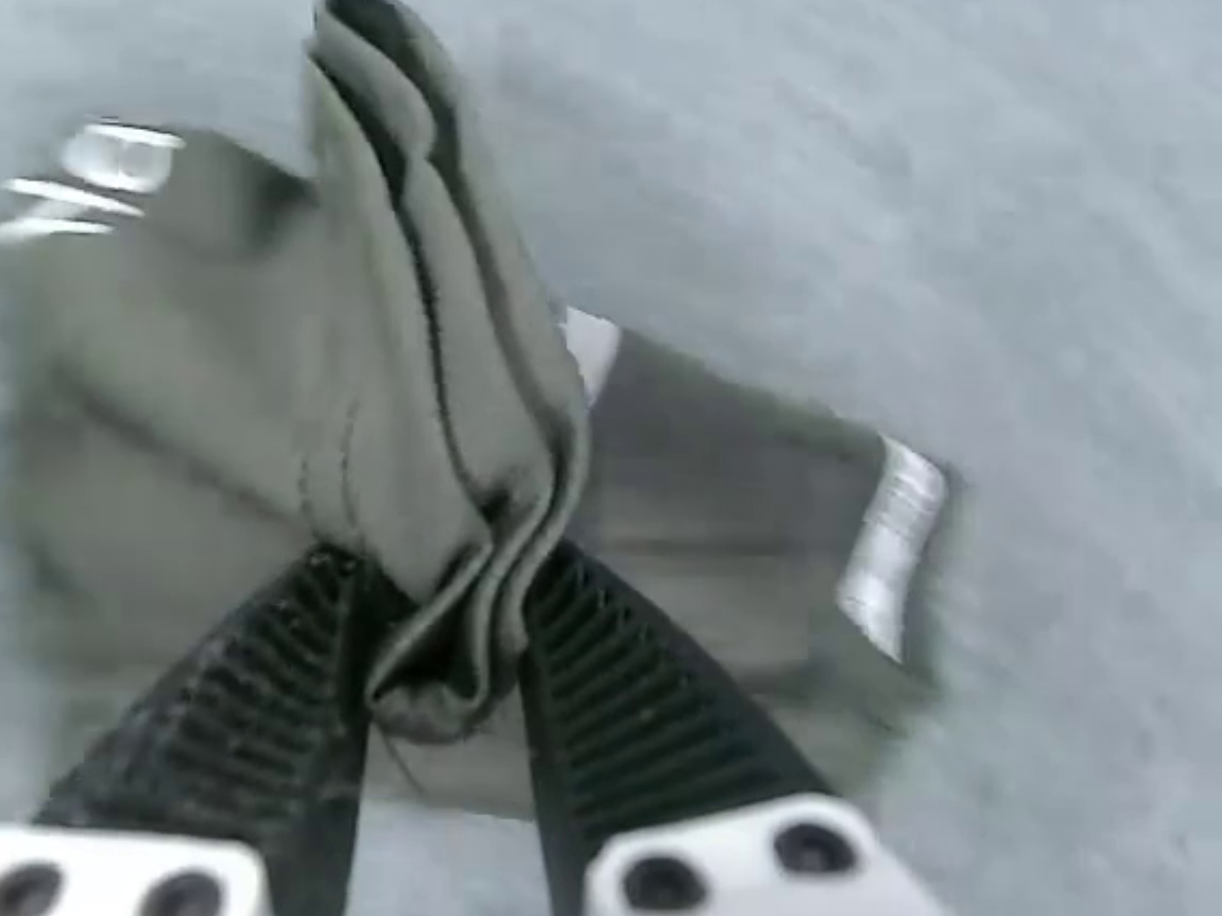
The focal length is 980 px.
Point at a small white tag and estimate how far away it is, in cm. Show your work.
Pixel: (908, 498)
Edge pixels: (867, 637), (915, 456)
Apparent size = √((915 - 867)² + (637 - 456)²) = 187 px
Physical size ≈ 4.8 cm
Distance from the camera = focal length · physical size / apparent size = 980 · 4.8 / 187 = 25.2 cm
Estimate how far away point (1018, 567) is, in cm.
25.5
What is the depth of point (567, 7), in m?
0.238
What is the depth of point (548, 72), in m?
0.237
